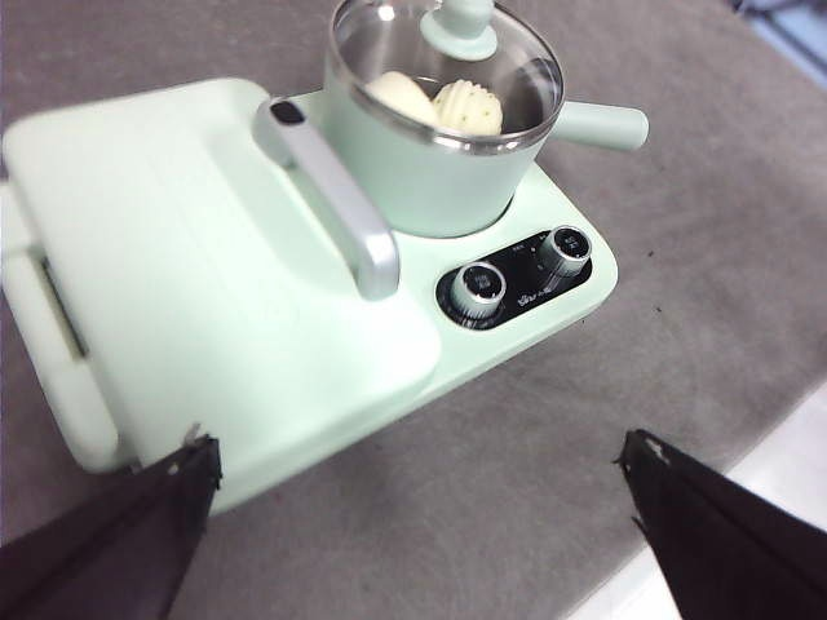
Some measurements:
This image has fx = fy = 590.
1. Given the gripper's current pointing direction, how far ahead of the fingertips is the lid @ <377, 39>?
Approximately 0.326 m
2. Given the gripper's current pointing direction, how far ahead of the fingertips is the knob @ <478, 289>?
Approximately 0.248 m
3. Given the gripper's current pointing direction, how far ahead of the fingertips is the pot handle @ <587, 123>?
Approximately 0.344 m
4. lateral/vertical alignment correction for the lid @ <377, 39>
Left by 0.031 m, up by 0.103 m
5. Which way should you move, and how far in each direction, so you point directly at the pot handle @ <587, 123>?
Right by 0.118 m, up by 0.049 m
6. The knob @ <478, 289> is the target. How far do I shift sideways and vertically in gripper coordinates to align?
Right by 0.034 m, down by 0.047 m
